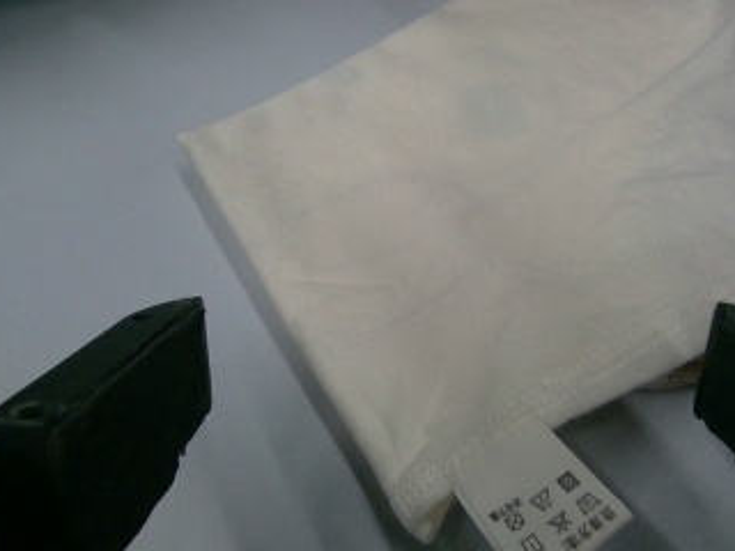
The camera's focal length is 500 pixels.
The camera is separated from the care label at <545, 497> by 0.076 m.
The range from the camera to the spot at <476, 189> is 0.135 m.
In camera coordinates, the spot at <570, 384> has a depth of 0.092 m.
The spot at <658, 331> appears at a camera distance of 0.097 m.
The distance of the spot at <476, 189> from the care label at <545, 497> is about 0.083 m.
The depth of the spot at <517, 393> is 0.094 m.
